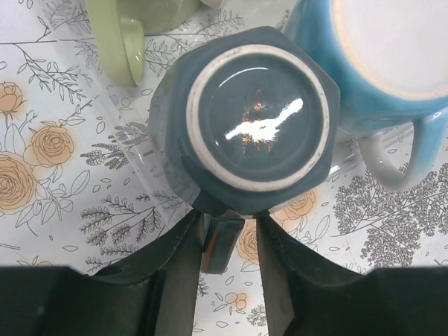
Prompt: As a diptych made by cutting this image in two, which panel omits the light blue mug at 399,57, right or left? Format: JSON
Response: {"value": "left"}

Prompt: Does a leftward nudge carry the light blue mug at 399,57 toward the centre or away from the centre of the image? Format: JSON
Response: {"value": "toward the centre"}

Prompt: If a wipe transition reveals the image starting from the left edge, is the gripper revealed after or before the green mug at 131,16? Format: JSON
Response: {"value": "after"}

